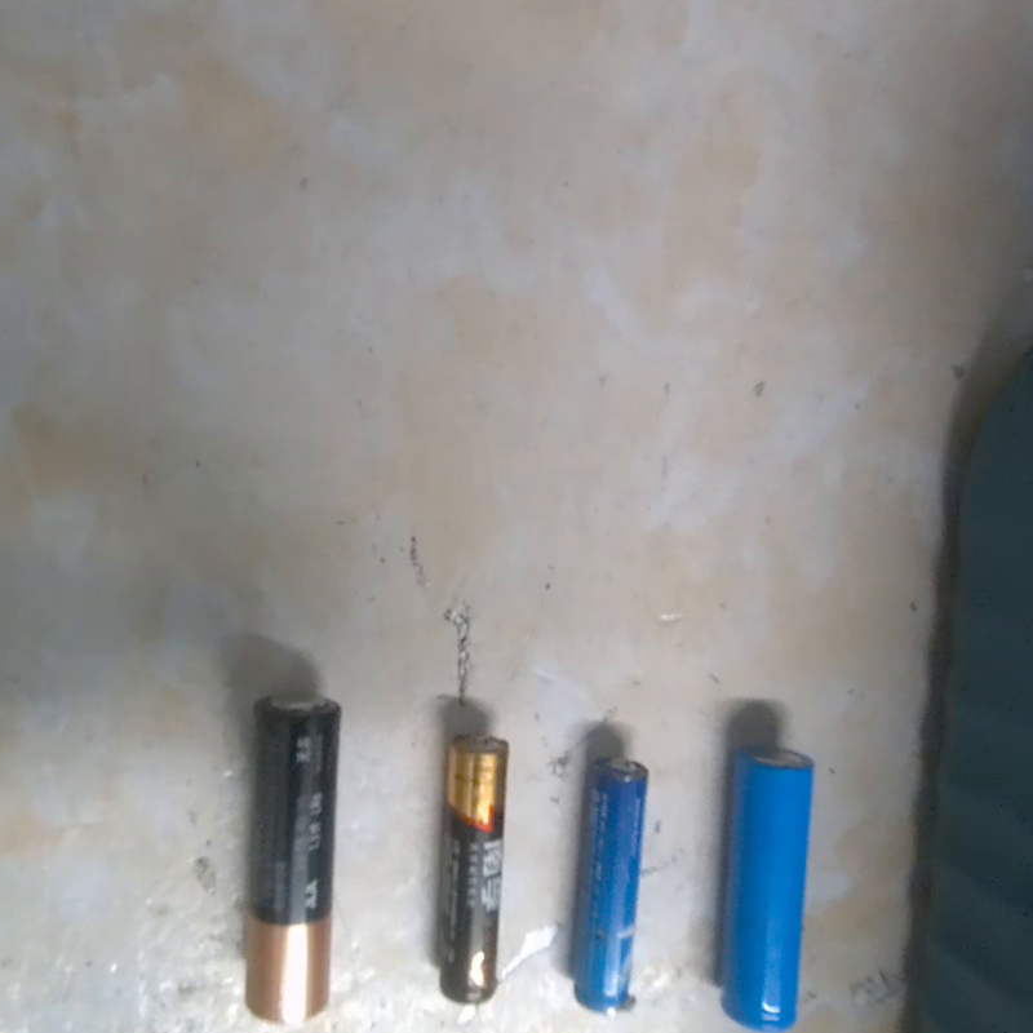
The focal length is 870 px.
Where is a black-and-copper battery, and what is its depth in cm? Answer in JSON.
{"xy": [293, 723], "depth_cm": 13.4}
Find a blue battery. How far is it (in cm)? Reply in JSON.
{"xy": [620, 783], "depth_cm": 15.2}
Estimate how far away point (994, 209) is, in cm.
16.7
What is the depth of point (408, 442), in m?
0.145
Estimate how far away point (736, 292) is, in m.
0.156
